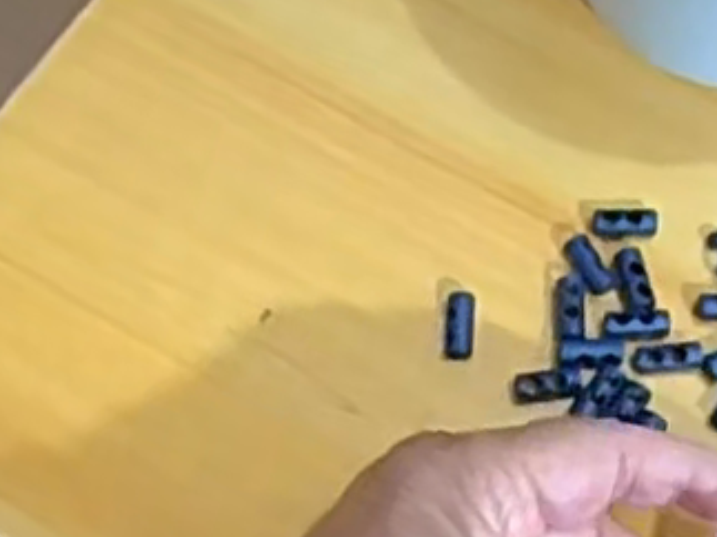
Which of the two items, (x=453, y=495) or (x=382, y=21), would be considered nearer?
(x=453, y=495)

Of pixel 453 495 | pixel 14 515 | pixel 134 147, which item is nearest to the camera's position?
pixel 453 495

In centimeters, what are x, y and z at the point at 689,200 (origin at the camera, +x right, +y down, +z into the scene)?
(9.9, -2.0, 39.8)

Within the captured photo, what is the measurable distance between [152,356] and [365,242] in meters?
0.069

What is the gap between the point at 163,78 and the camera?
414mm

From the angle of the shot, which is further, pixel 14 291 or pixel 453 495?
pixel 14 291

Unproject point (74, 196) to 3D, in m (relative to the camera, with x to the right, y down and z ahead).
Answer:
(-0.083, -0.021, 0.404)

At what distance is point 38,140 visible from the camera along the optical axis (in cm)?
40.9

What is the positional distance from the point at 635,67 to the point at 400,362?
124 millimetres

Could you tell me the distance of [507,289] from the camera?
38.7 cm

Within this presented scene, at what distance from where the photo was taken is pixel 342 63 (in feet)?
1.373

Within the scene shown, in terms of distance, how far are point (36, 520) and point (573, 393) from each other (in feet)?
0.493

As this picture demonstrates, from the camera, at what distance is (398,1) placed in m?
0.430

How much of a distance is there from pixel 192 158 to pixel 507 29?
0.108m

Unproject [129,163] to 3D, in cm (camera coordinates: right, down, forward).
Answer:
(-6.7, -3.1, 40.6)

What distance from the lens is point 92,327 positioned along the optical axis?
1.274ft

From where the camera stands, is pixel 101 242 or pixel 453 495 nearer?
pixel 453 495

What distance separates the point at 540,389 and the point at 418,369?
0.035 metres

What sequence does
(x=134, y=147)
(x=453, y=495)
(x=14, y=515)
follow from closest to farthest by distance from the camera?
(x=453, y=495) < (x=14, y=515) < (x=134, y=147)

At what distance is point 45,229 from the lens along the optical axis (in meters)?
0.400

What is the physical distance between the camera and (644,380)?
1.222 ft

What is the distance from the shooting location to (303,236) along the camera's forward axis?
0.397 metres

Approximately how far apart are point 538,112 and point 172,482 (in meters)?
0.156
